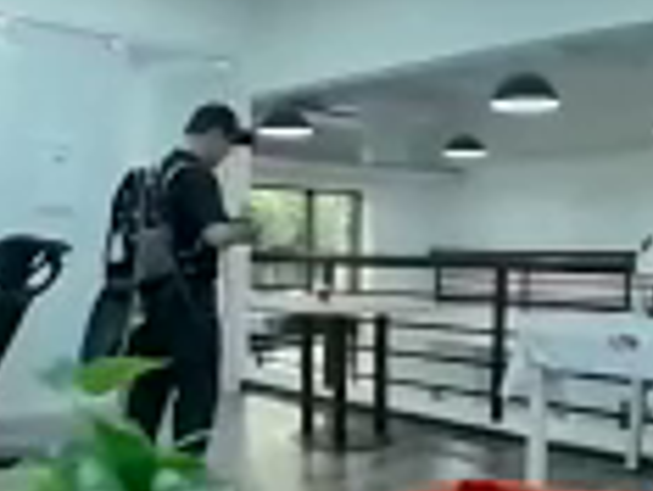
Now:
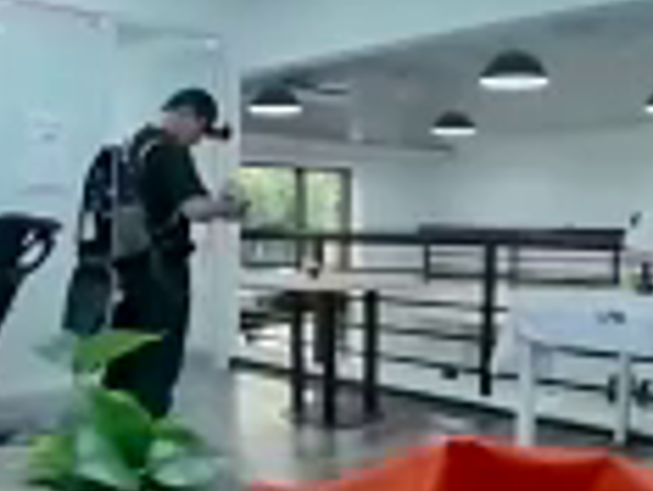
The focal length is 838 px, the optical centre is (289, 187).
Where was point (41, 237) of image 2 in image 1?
[50, 259]
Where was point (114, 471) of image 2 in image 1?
out of view
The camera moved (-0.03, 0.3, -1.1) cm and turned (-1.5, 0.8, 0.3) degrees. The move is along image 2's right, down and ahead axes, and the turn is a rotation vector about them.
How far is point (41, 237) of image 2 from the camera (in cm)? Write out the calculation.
Match in image 1: (50, 259)
Lens distortion: small
With the camera's turn undone = (50, 259) rotated by (1.5, -0.8, -0.3) degrees = (38, 238)
Disparity in x = 38 - 41 = -3 px, too small to triangulate
Depth by eye ~ 215.0 cm
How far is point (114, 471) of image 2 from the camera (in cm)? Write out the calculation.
Match in image 1: out of view, so can't triangulate
Depth by eye ~ 65.0 cm
